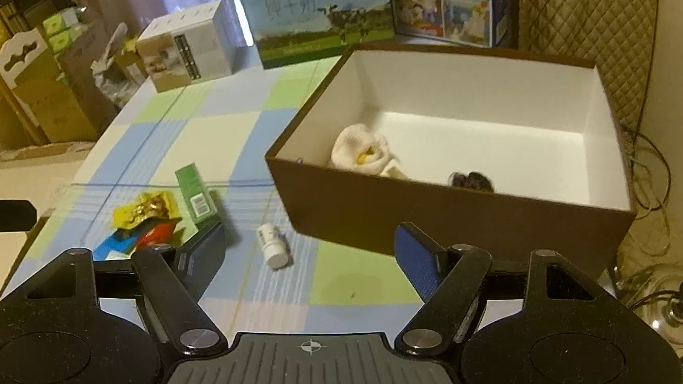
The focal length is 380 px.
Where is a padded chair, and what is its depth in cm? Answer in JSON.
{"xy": [586, 5], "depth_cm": 62.4}
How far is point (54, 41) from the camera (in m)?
1.352
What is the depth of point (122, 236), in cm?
46.7
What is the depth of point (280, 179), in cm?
37.5
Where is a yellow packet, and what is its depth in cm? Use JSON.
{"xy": [144, 211], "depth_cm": 48.9}
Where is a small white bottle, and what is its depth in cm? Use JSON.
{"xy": [273, 247], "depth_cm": 39.3}
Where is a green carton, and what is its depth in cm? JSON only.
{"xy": [197, 193], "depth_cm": 44.1}
